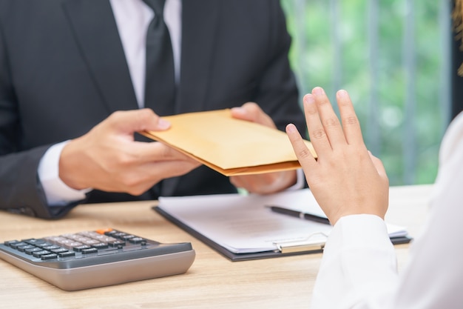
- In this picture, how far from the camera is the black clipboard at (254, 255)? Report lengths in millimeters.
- 1108mm.
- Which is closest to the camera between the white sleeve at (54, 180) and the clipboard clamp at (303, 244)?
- Pretty sure it's the clipboard clamp.
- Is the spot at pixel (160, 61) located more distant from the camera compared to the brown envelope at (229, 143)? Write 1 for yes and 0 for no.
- 1
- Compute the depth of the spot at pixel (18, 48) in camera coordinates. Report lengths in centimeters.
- About 157.3cm from the camera.
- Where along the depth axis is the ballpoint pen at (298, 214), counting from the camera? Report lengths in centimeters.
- Depth: 126.6cm.
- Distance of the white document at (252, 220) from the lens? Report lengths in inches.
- It's roughly 49.4in from the lens.
